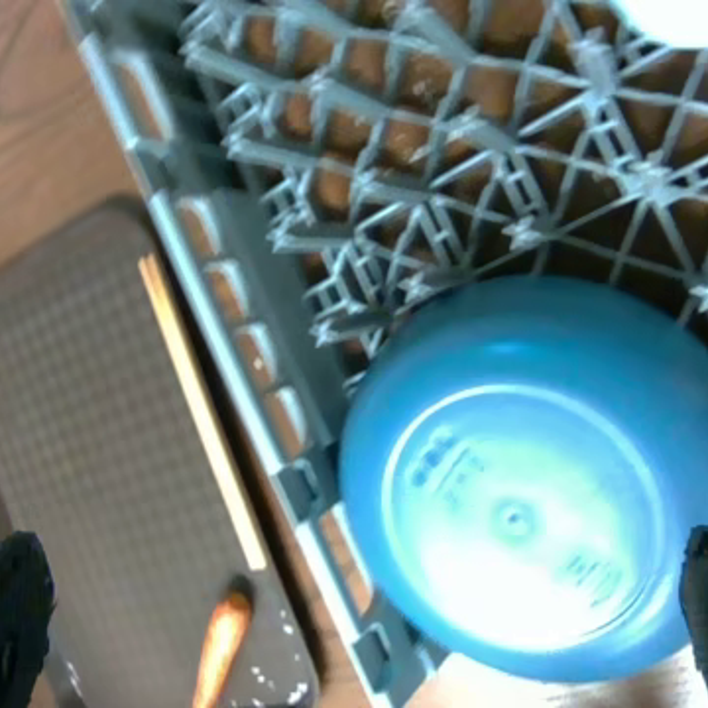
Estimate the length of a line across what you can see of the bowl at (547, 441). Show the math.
Real span ≈ 18.4 cm
Edge pixels: (439, 643), (653, 310)
Span in the image = √((653 - 439)² + (643 - 310)²) = 396 px
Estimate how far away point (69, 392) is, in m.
0.531
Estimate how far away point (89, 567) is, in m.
0.554
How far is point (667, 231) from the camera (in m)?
0.311
